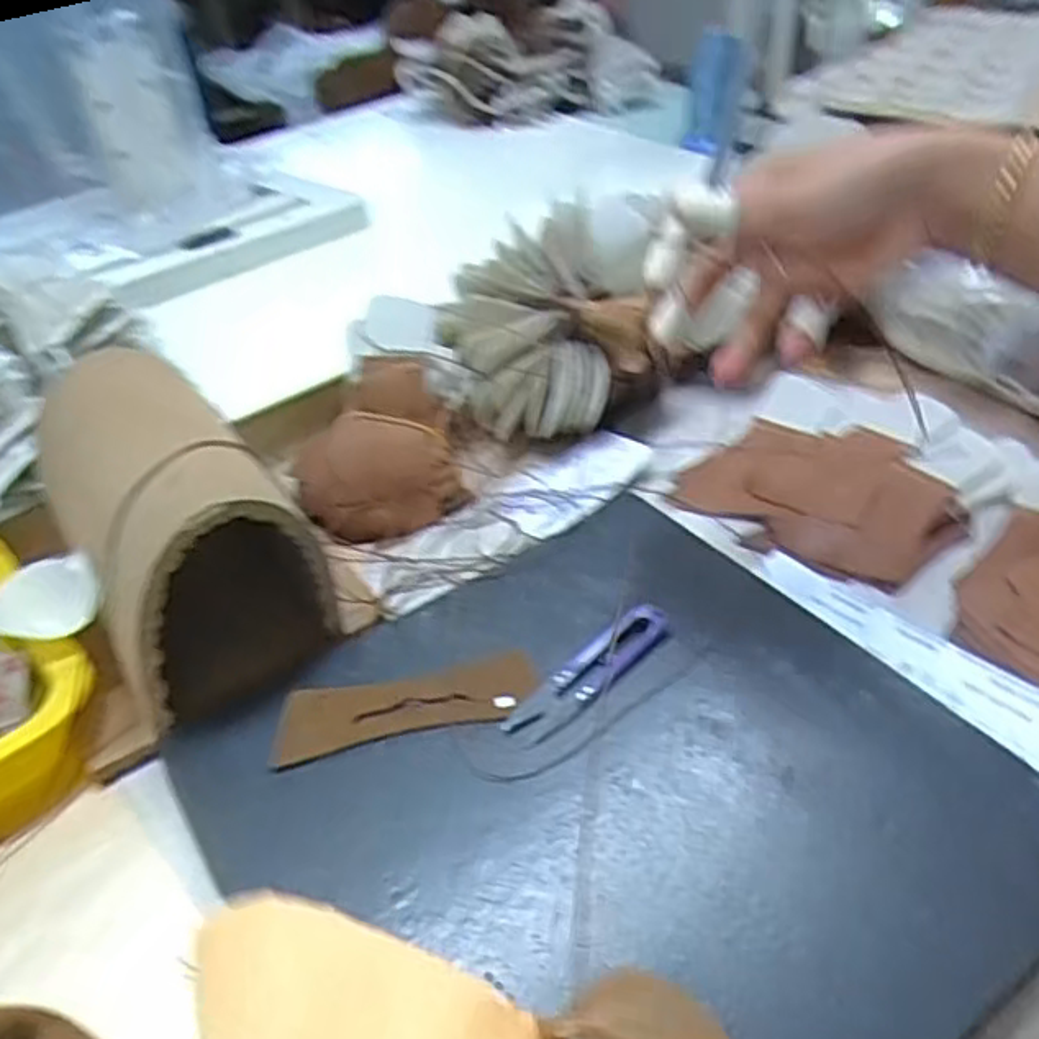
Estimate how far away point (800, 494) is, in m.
0.562
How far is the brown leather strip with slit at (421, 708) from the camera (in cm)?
45.5
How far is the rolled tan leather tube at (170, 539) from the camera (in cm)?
50.0
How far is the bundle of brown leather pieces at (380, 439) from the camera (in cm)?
58.9
